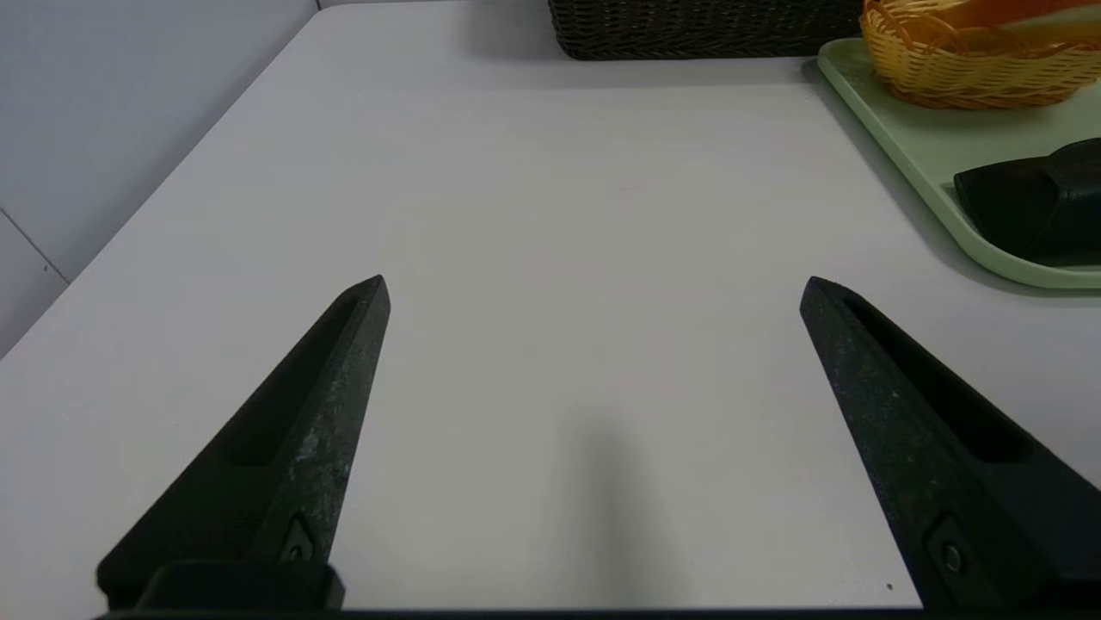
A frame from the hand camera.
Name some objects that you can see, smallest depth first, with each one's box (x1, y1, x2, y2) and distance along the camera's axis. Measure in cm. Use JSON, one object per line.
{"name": "black plastic object", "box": [97, 276, 390, 610], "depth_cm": 6.9}
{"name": "black plastic object", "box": [801, 278, 1101, 611], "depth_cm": 7.0}
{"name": "black plastic object", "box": [955, 138, 1101, 265], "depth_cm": 23.5}
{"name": "green tray", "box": [817, 39, 1101, 289], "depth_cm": 31.9}
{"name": "yellow wicker basket", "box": [861, 0, 1101, 109], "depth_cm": 33.3}

